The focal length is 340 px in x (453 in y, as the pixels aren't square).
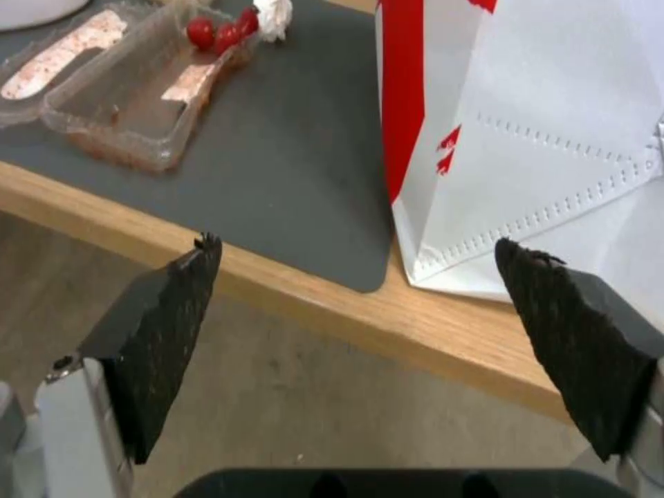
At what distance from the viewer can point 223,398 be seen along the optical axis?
0.910 meters

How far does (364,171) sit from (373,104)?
0.090 meters

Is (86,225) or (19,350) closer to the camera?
(86,225)

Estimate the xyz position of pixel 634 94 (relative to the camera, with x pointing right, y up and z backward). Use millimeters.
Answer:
(141, 54, -157)

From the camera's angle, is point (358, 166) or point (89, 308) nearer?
point (358, 166)

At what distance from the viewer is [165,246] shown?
0.241m

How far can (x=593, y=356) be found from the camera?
0.084m

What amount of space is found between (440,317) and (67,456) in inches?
7.95

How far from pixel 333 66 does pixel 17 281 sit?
3.871 ft

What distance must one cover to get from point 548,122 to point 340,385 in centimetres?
88.8

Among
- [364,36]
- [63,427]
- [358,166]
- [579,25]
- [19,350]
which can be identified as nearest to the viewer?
[63,427]

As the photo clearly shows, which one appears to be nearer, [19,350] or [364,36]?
[364,36]

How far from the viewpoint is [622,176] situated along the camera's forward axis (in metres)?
0.176

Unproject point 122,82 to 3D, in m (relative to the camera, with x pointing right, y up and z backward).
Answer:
(-0.192, 0.113, -0.304)

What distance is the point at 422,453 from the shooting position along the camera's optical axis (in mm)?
913

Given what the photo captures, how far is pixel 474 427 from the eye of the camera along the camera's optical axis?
0.978m

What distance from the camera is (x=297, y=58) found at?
394 millimetres

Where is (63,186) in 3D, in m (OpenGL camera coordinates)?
(-0.209, 0.036, -0.258)

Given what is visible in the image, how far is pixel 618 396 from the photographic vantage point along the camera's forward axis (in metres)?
0.077

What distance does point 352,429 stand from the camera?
3.007 ft

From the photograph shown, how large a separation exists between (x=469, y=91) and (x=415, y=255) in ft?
0.283

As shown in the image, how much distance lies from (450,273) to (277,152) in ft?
0.547

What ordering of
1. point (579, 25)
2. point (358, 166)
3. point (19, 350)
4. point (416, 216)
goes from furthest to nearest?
1. point (19, 350)
2. point (358, 166)
3. point (416, 216)
4. point (579, 25)
